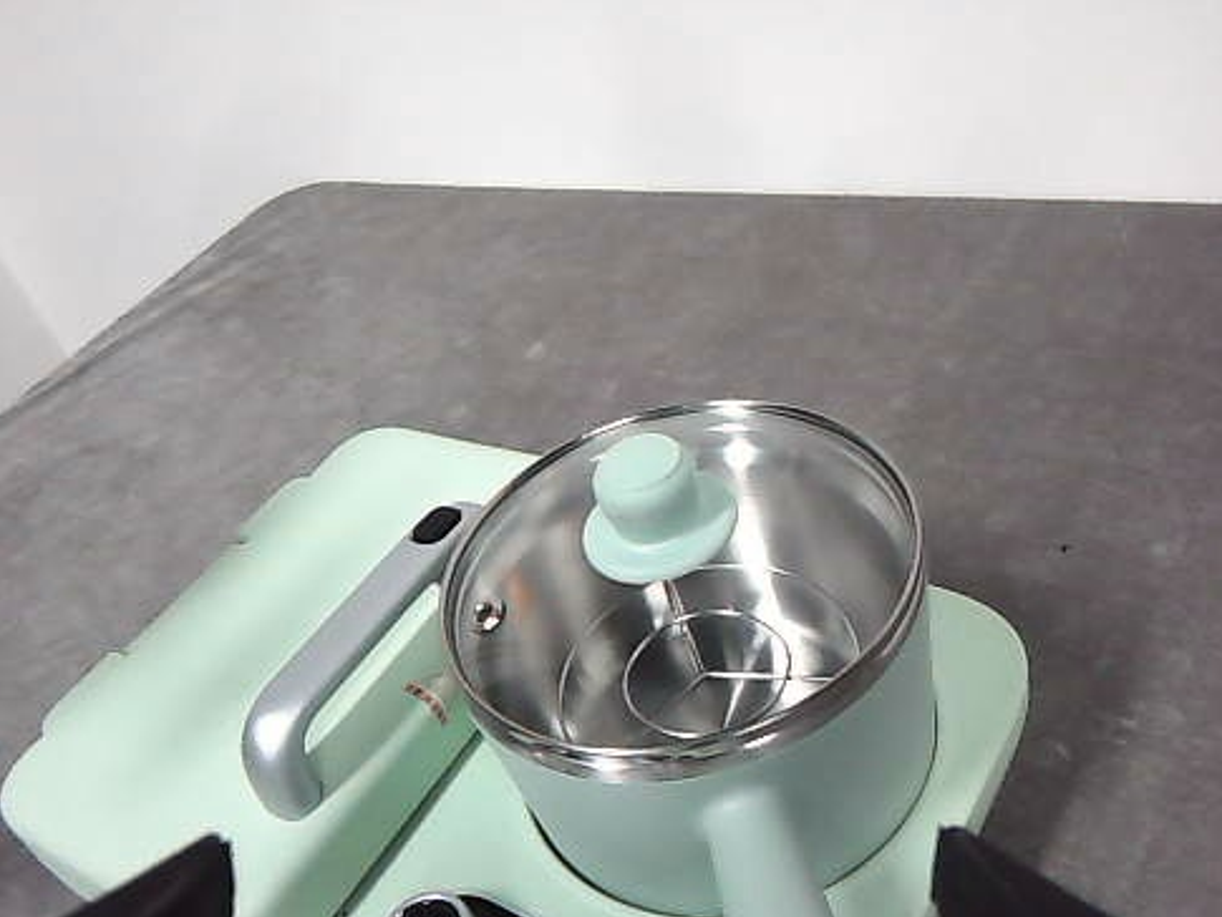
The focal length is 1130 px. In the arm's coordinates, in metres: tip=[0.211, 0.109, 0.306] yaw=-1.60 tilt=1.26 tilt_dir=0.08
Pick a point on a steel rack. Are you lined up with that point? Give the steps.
Steel rack: at (711, 661)
Going straight down, the gripper lands: below the picture
Gap right in the picture: about -0.008 m
Gap up in the picture: about 0.202 m
Picture right, in the arm's axes = (cos(yaw), sin(yaw)) = (cos(-1.60), sin(-1.60)) = (-0.029, -1.000)
Picture up, in the arm's axes = (-sin(yaw), cos(yaw)) = (1.000, -0.029)
Move = gap right * picture right + gap up * picture up = -0.008 * (-0.029, -1.000) + 0.202 * (1.000, -0.029) = (0.202, 0.002) m
New position = tip + move = (0.211, 0.109) + (0.202, 0.002) = (0.413, 0.111) m
Length of the move = sqrt(0.202^2 + 0.002^2) = 0.202 m
Lined up (within 0.02 m)? 0.202 >= 0.02, so no
